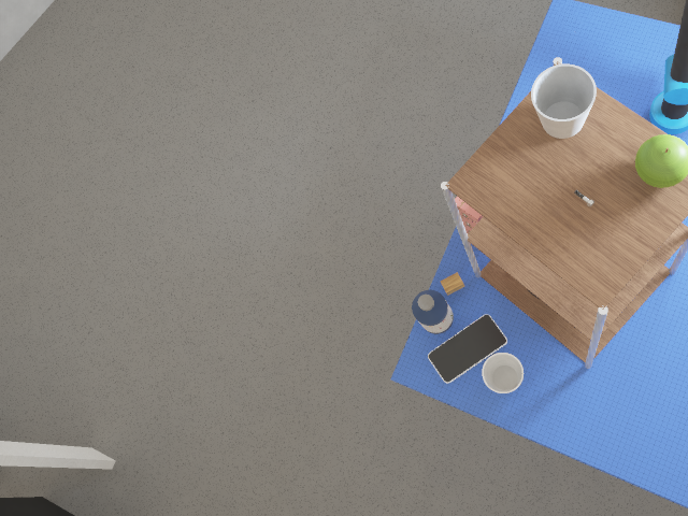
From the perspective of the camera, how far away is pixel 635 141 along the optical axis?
110.8 cm

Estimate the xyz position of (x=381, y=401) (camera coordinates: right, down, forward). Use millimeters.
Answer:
(118, 456, 2514)

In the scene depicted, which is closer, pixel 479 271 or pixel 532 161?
pixel 532 161

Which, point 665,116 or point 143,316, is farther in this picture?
point 143,316

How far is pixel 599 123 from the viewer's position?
112.8cm

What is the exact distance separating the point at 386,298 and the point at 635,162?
158.0 centimetres

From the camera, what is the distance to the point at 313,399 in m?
2.571

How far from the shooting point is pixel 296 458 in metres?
2.534

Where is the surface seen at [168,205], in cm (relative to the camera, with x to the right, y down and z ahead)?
(-64.4, -19.1, 290.2)

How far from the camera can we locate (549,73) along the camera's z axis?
3.559ft

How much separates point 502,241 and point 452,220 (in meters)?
1.232

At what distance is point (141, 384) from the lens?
273.9cm

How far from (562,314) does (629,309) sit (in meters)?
0.302

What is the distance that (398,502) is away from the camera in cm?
241.8

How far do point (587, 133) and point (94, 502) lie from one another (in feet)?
7.173

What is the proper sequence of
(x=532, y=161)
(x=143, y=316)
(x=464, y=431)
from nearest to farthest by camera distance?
1. (x=532, y=161)
2. (x=464, y=431)
3. (x=143, y=316)

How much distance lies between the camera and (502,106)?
2.677 metres

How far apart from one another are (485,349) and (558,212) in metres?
0.558

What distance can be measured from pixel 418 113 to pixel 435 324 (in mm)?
1355

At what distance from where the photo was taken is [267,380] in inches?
103.47

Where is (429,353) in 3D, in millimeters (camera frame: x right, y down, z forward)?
(176, 196, 1634)

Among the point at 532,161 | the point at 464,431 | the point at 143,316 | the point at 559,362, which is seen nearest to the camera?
the point at 532,161

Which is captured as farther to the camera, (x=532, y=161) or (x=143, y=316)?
(x=143, y=316)
